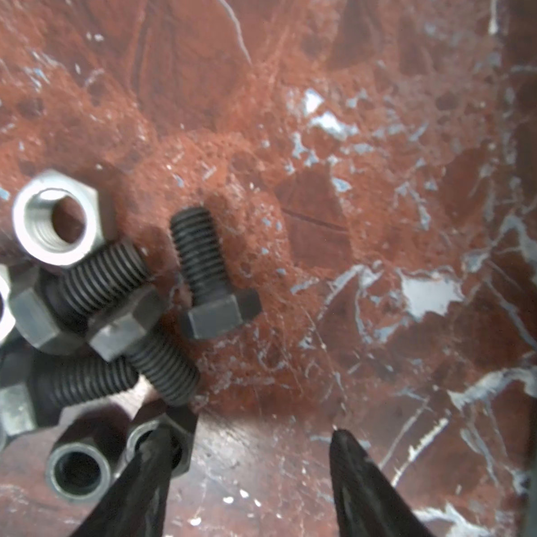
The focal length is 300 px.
Is the claim 'the dark nut @ (x=186, y=429) is not on the right side of the photo' correct?
yes
If each object's y is its pixel distance from the top edge of the image, which is farther from zero, the dark nut @ (x=186, y=429) or the lone black screw @ (x=208, y=274)?
the dark nut
